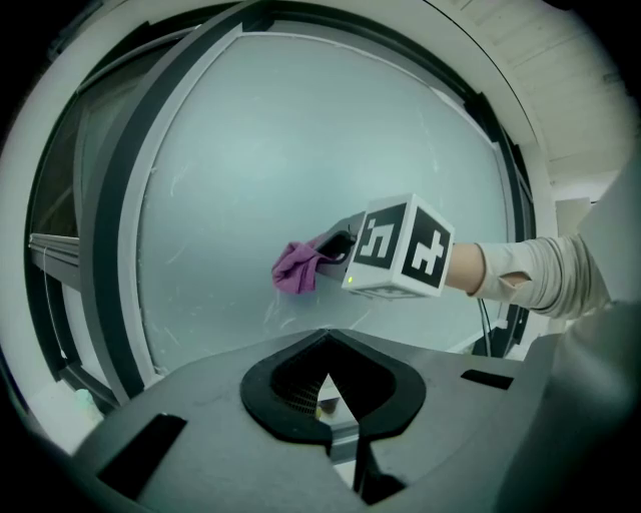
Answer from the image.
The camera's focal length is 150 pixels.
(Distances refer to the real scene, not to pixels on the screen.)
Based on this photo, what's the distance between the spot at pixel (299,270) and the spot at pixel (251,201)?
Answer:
About 169 mm.
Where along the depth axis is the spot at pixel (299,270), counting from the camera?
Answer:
The depth is 230 mm.
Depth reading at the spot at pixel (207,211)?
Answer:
The depth is 251 mm.
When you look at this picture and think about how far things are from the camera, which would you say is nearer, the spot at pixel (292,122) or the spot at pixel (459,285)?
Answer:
Should be the spot at pixel (459,285).
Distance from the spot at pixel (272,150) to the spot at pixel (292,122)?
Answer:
Somewhere around 93 mm.
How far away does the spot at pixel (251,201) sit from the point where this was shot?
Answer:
It's 271 mm away.
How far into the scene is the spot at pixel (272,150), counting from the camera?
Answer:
275 mm.
